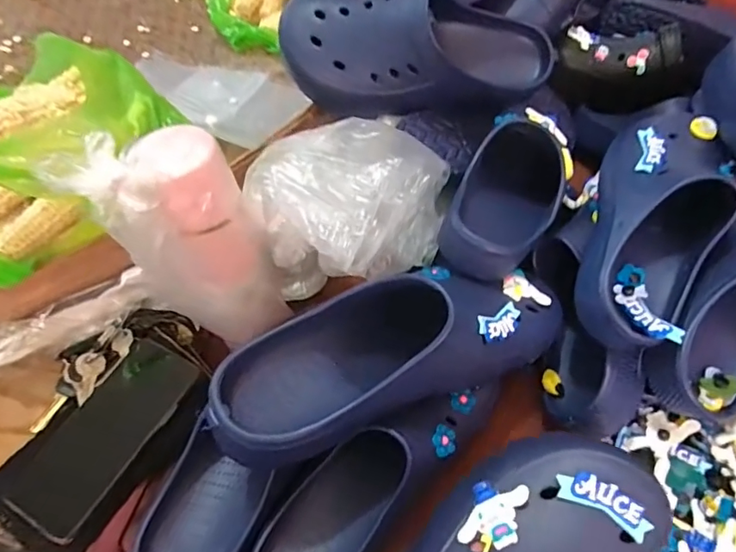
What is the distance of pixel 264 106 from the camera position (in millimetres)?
721

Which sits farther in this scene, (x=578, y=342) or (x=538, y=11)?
(x=538, y=11)

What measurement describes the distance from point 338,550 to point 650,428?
303 mm

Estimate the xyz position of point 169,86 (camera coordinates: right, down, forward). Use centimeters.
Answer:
(-28.7, -27.8, 77.6)

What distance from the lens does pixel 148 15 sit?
88.1cm

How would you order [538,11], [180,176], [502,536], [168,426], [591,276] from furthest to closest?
1. [538,11]
2. [168,426]
3. [591,276]
4. [180,176]
5. [502,536]

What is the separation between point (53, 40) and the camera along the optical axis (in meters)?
0.565

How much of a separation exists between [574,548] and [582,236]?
27.7 cm

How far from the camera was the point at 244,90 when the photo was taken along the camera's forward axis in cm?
73.6

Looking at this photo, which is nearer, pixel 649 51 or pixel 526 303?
pixel 526 303

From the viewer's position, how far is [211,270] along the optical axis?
44.3 cm

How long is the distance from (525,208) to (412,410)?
0.730 ft

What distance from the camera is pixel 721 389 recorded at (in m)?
0.408

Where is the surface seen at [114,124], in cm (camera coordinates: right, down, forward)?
(-25.2, -15.3, 54.0)

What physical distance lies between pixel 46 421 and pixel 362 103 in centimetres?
44.9

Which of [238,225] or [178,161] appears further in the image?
[238,225]

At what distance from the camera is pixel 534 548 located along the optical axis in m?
0.315

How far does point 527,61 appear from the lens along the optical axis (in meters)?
0.591

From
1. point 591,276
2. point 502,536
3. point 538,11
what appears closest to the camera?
point 502,536

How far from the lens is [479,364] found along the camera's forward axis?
44.1 centimetres

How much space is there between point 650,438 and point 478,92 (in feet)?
1.360

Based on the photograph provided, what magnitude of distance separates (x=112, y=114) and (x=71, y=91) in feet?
0.211

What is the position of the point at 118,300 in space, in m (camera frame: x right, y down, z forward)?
(-0.251, 0.024, 0.545)
